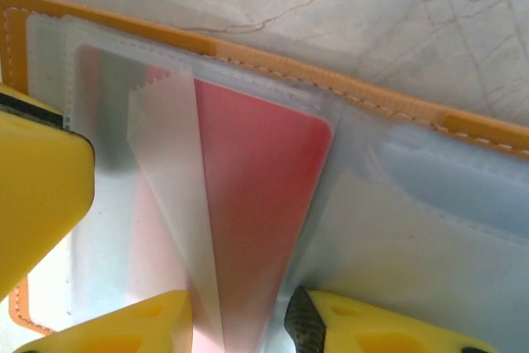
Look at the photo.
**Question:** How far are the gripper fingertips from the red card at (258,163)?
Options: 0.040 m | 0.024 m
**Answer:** 0.040 m

